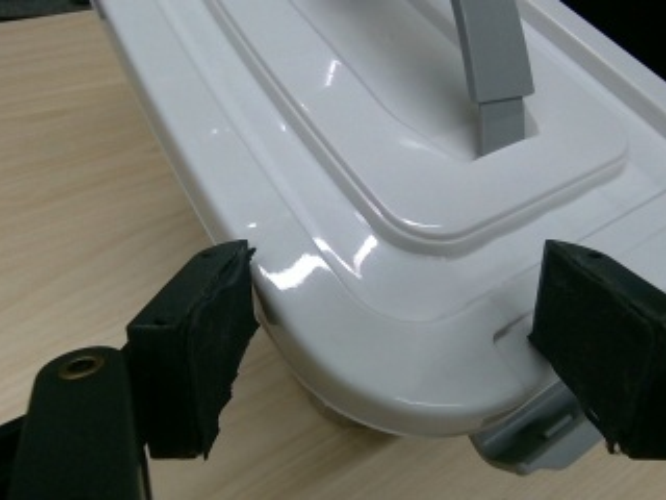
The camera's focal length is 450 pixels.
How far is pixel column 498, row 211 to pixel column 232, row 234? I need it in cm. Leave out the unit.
7.9
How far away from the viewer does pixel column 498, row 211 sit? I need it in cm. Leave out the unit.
13.5
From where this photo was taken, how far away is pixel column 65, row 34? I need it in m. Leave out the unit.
0.356
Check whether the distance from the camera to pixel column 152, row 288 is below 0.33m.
Yes
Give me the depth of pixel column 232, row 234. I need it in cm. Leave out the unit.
11.0
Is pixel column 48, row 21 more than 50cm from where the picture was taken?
No
